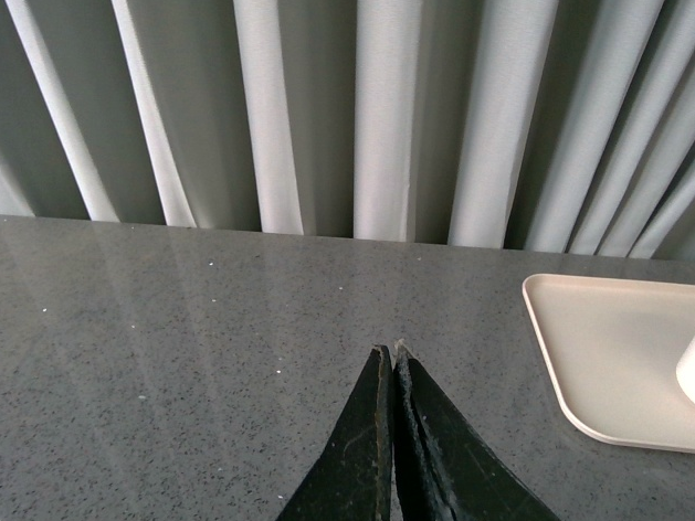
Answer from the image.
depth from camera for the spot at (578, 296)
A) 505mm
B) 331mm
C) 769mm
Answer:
A
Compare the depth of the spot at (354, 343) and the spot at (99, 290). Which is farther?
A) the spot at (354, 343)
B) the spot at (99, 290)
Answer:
B
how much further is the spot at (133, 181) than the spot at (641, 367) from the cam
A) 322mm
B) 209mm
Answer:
B
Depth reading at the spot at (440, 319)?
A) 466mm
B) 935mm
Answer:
A
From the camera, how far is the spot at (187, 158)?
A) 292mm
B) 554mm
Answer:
B
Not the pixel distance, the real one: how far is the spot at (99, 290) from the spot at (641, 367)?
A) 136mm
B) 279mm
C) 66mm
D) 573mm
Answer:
D
